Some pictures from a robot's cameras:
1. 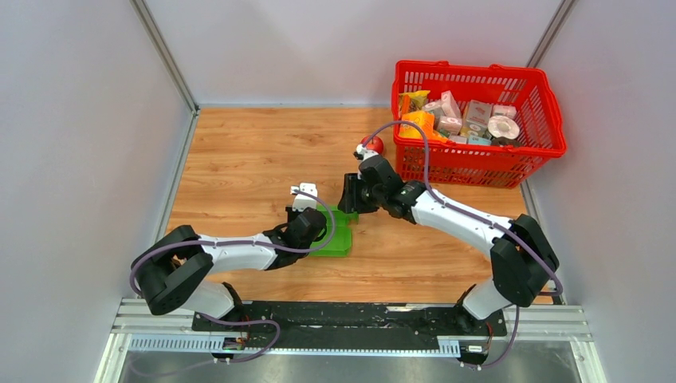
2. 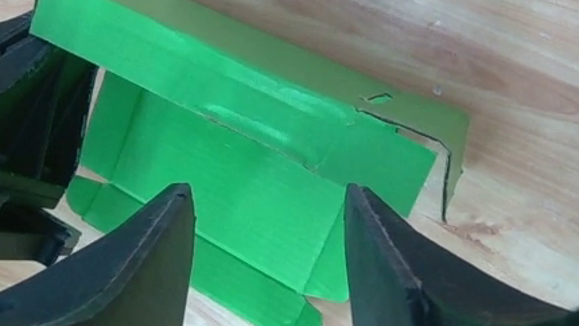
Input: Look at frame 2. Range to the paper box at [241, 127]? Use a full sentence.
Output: The photo places the paper box at [241, 127] at a depth of 7.0 inches.
